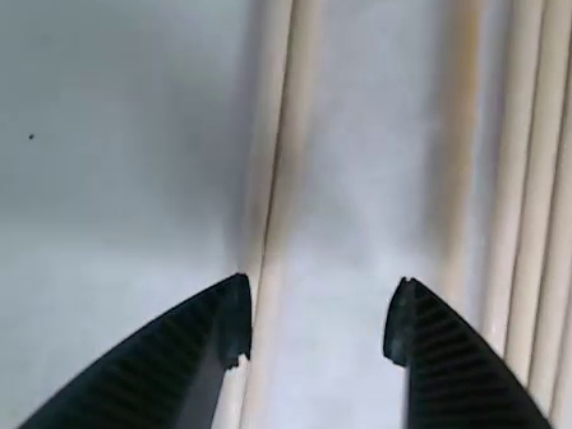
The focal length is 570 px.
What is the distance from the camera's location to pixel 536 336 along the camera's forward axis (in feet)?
0.541

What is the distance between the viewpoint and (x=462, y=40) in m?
0.136

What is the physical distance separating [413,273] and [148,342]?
7.7 centimetres

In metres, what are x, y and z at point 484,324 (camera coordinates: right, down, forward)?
(0.055, 0.030, 0.162)

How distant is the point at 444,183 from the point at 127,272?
0.084 meters

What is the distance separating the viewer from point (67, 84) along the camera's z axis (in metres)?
0.128

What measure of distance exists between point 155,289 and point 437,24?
0.310ft

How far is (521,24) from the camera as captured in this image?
13.4 cm

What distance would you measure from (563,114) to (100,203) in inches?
4.58

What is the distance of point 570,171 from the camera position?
0.148 meters

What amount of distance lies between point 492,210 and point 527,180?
1.1cm

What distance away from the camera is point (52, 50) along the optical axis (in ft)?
0.411

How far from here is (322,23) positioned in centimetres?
13.0

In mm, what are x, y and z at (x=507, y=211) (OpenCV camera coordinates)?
(57, -1, 150)

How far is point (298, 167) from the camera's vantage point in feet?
0.463

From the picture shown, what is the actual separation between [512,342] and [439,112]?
2.75 inches

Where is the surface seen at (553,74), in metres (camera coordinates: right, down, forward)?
(0.064, -0.034, 0.139)

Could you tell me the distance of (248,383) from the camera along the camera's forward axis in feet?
0.524
